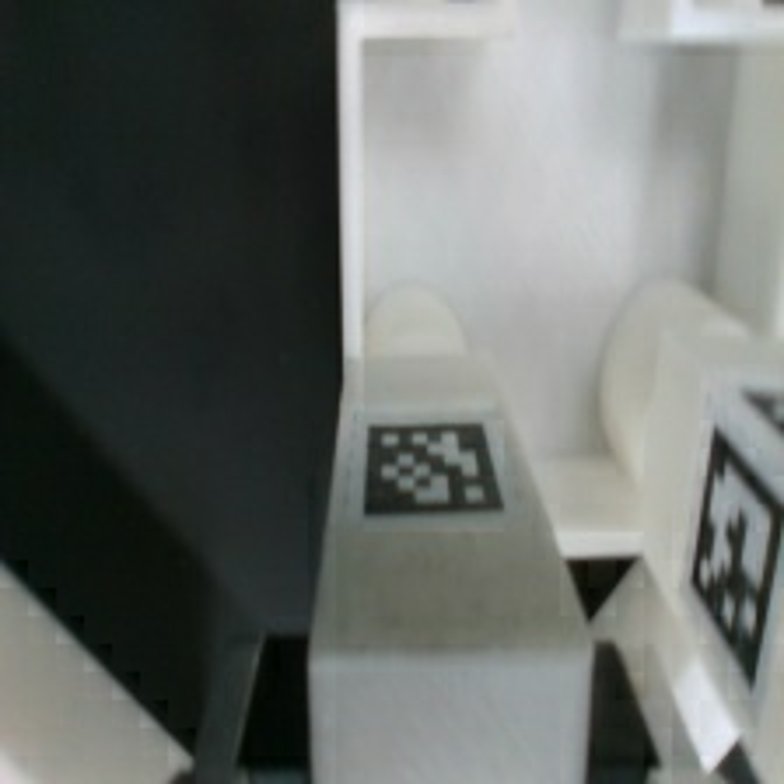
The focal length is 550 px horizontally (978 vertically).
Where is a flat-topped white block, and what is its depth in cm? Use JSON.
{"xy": [449, 642], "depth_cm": 6.3}
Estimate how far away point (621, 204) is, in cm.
14.6
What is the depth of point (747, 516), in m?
0.098
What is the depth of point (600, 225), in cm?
14.7
